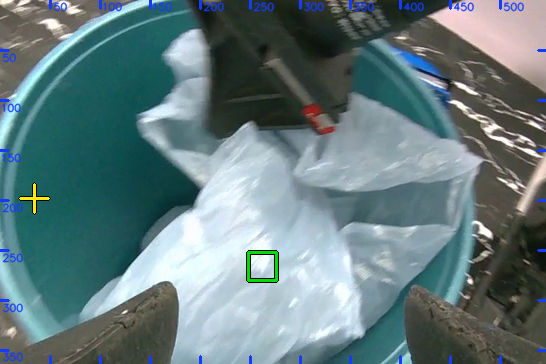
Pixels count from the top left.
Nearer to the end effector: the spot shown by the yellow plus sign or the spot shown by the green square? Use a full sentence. Relative to the fingertips, the closer of the spot shown by the green square and the spot shown by the yellow plus sign is the spot shown by the green square.
